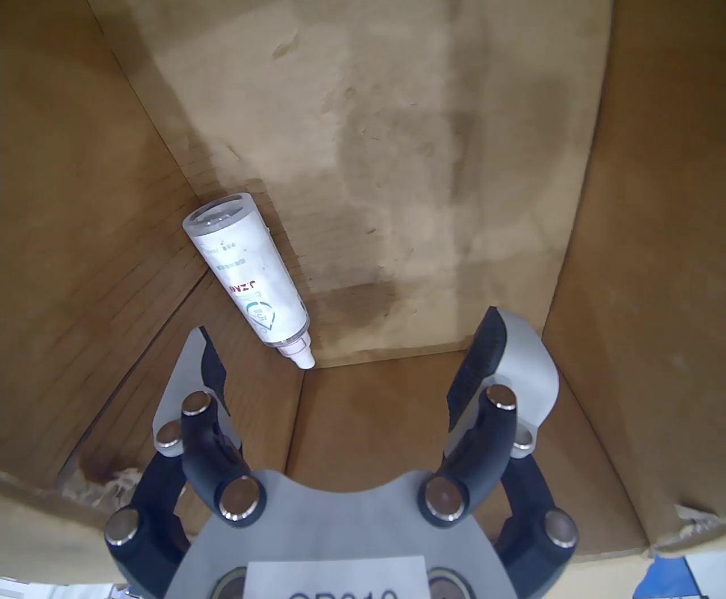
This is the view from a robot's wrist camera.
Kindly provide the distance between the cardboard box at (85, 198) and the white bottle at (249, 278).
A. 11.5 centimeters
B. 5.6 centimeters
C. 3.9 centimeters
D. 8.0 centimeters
D. 8.0 centimeters
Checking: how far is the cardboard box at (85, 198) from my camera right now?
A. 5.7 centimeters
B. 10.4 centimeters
B. 10.4 centimeters
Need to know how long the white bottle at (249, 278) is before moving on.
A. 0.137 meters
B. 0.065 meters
A. 0.137 meters
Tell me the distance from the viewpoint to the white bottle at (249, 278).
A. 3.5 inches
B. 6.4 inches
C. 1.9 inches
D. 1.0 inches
B. 6.4 inches
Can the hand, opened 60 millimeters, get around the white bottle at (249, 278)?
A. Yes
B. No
A. Yes
